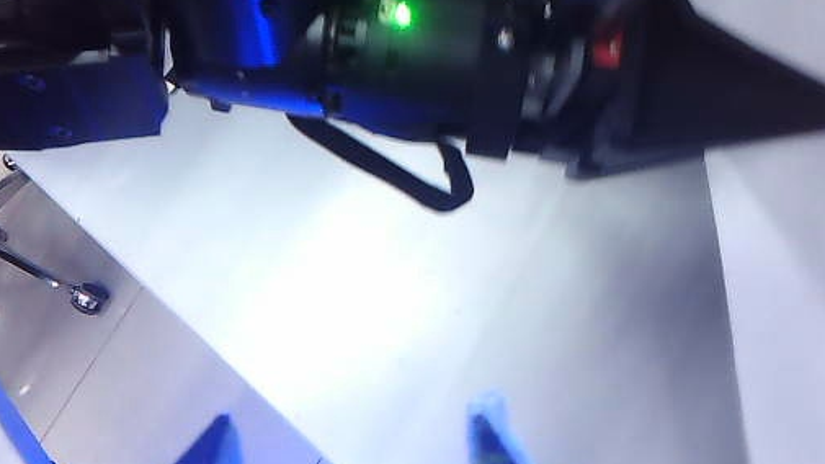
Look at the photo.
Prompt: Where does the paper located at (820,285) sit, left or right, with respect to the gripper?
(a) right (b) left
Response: a

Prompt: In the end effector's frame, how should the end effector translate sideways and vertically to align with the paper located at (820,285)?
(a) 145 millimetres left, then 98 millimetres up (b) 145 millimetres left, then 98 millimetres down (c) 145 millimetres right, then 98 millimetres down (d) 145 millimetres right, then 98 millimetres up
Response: c

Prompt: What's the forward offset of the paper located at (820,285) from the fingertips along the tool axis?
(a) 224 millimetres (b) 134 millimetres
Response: b

